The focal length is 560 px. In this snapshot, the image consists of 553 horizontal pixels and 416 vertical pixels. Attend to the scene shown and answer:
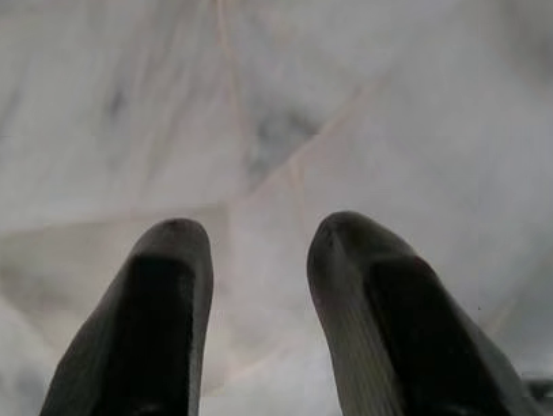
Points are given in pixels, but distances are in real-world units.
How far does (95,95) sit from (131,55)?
3.03 inches

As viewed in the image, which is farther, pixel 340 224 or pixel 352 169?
pixel 352 169

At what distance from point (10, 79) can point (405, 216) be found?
0.60 meters

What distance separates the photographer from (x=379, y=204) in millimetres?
682

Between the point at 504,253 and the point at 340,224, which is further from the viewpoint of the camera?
the point at 504,253

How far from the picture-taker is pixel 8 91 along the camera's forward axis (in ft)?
2.58

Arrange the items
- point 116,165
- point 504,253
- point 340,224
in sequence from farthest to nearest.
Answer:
point 116,165
point 504,253
point 340,224

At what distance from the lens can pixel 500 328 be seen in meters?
0.65

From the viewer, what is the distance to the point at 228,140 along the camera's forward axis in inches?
28.23

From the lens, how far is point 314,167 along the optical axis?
2.281ft

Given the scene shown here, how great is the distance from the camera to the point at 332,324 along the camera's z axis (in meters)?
0.10

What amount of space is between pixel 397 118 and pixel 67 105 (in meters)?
0.46

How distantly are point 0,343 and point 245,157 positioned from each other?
455 millimetres

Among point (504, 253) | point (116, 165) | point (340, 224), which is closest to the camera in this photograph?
point (340, 224)

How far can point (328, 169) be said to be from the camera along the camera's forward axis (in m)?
0.69

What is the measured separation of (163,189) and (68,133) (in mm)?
172

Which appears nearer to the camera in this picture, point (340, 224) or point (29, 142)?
point (340, 224)

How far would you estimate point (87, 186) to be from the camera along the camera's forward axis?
76.5cm

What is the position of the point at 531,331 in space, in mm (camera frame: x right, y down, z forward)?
(284, 138, 649)

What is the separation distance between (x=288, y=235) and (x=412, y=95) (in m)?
0.23

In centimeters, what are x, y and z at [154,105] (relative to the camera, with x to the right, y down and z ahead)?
(-16.9, -14.1, 74.8)

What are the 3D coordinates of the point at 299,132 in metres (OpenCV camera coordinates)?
(0.028, -0.094, 0.700)

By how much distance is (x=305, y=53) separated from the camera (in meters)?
0.71
